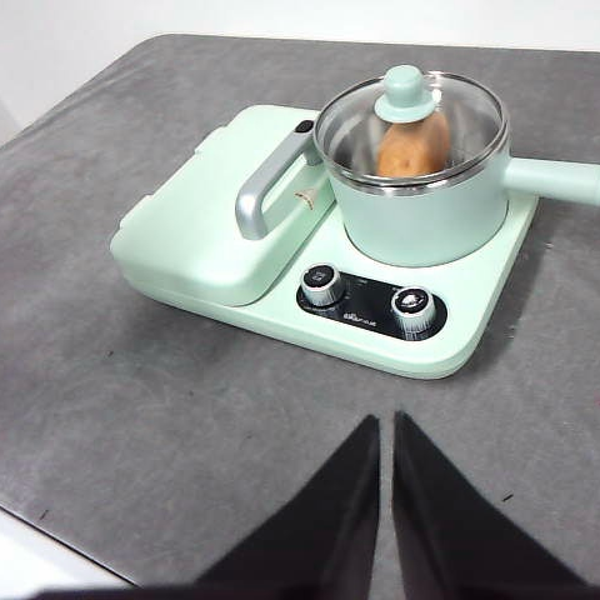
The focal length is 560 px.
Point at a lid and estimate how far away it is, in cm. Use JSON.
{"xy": [353, 124], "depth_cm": 47.6}
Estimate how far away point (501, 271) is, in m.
0.465
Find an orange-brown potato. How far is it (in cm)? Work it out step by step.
Pixel: (414, 149)
Endpoints: (379, 150), (449, 141)
Size in pixels = √((449 - 379)² + (150 - 141)²) = 71 px
True size ≈ 5.8 cm
Depth = focal length · true size / size in pixels = 560 · 5.8 / 71 = 45.7 cm
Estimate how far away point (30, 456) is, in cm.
49.1
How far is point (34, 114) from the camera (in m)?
1.447
